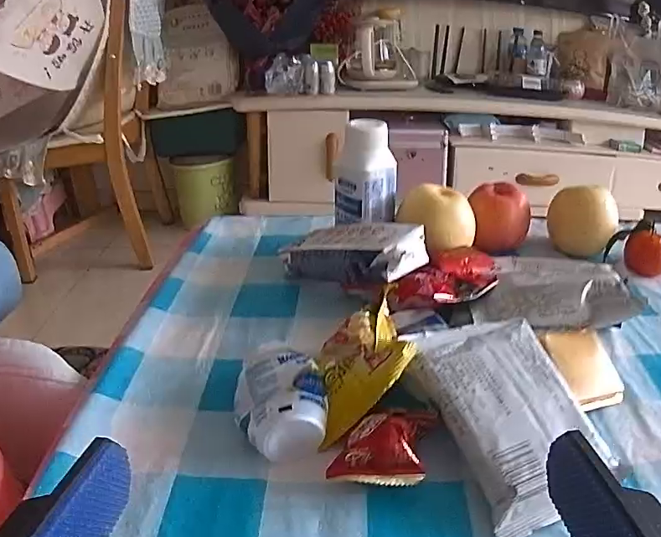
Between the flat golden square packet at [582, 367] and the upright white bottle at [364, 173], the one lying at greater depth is the upright white bottle.
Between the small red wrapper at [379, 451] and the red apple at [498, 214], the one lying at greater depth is the red apple.
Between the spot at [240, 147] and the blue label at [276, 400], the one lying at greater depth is the spot at [240, 147].
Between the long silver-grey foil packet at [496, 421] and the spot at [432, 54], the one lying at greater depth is the spot at [432, 54].
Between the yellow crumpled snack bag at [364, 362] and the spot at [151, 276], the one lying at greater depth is the spot at [151, 276].
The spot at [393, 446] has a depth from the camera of 10.3 inches.
